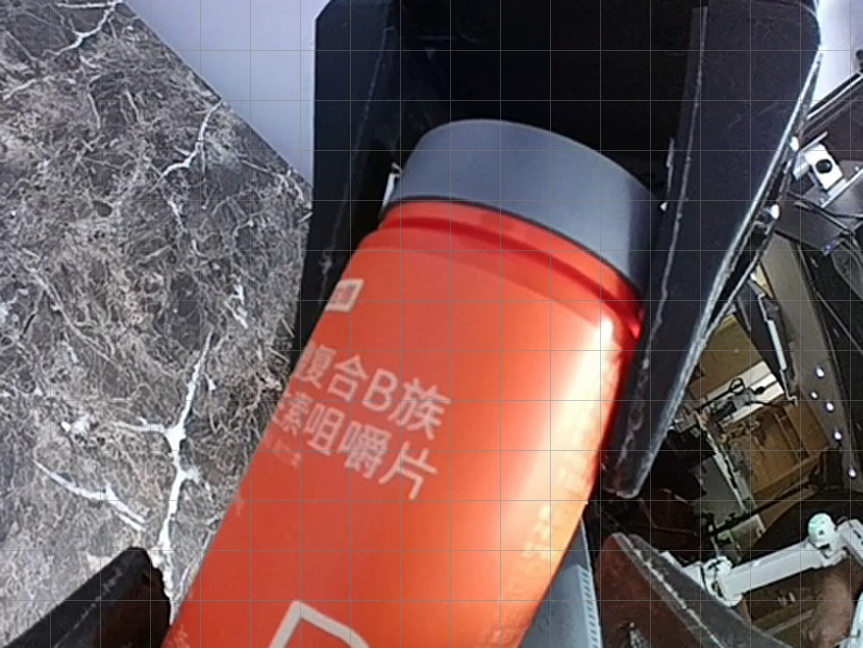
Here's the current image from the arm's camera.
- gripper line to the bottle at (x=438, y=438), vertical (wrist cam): up: 4.0 cm
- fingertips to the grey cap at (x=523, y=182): right: 1.8 cm, up: 6.6 cm and forward: 1.3 cm
